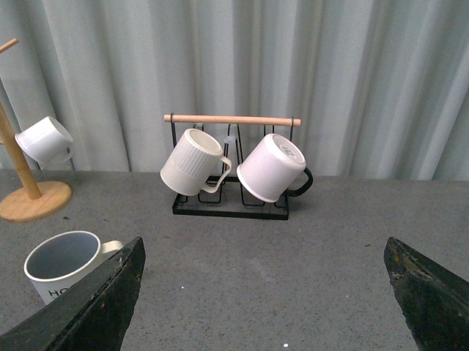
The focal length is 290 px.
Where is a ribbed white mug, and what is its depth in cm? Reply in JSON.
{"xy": [198, 153], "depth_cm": 48.3}
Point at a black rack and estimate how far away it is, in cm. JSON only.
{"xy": [231, 201], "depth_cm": 60.1}
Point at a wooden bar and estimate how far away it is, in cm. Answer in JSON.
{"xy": [178, 118], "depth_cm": 54.8}
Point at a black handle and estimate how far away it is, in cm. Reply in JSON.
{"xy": [290, 193], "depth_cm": 53.9}
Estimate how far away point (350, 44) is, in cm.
56.2
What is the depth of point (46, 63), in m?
0.606
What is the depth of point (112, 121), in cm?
65.4
